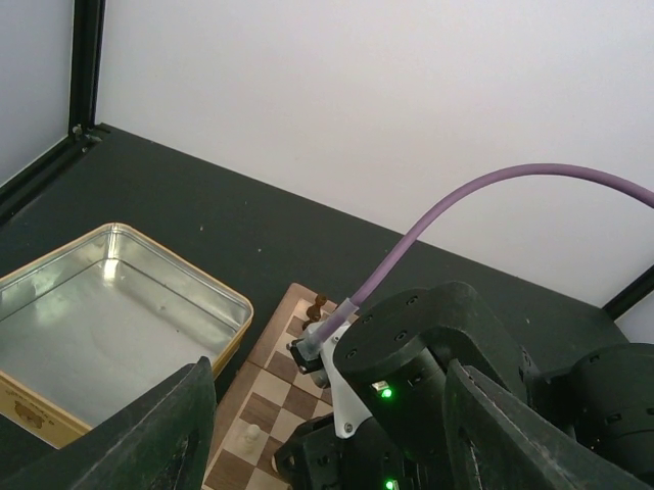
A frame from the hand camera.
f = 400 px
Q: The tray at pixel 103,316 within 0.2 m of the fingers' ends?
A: no
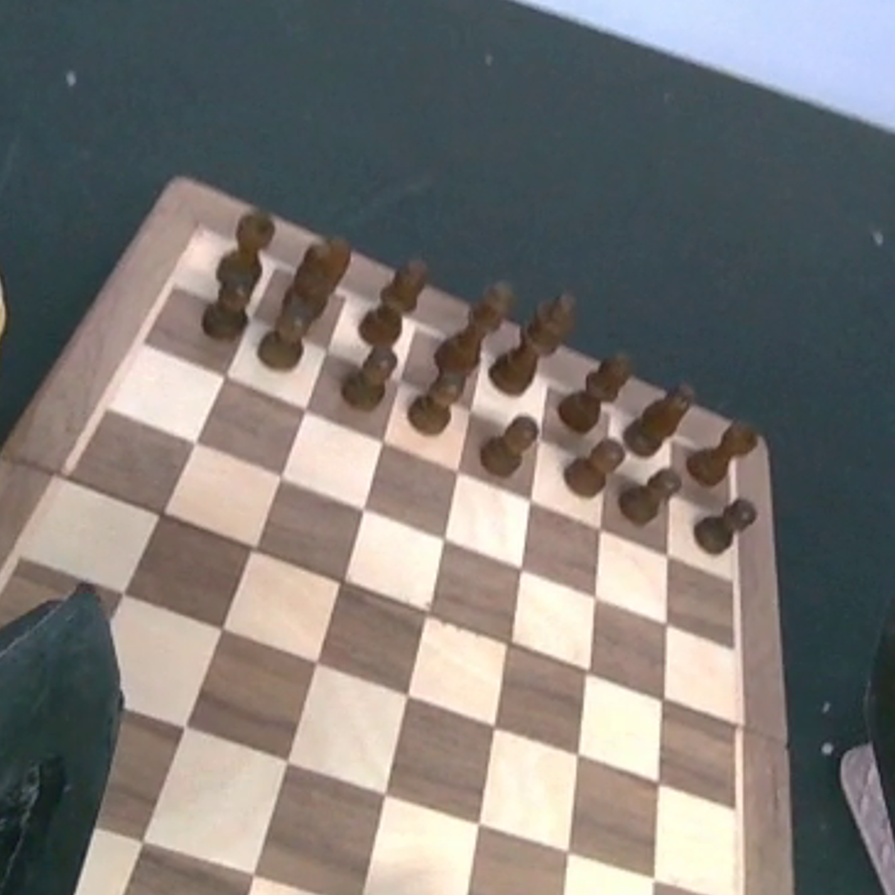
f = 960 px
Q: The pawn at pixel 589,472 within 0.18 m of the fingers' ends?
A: no
